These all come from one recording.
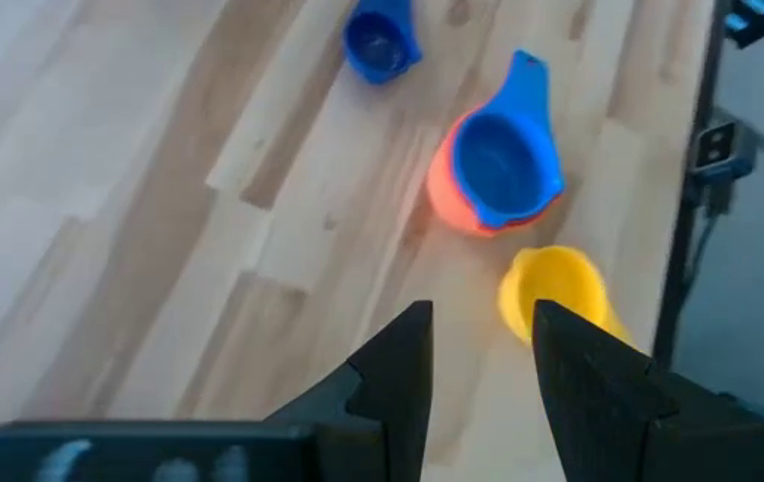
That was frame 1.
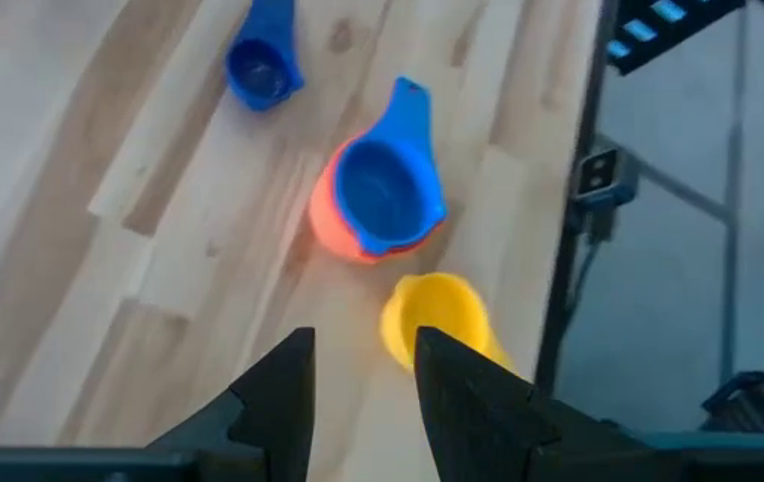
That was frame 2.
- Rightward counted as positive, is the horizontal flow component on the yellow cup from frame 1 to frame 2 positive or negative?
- negative
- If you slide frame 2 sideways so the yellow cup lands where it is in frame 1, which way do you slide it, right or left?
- right
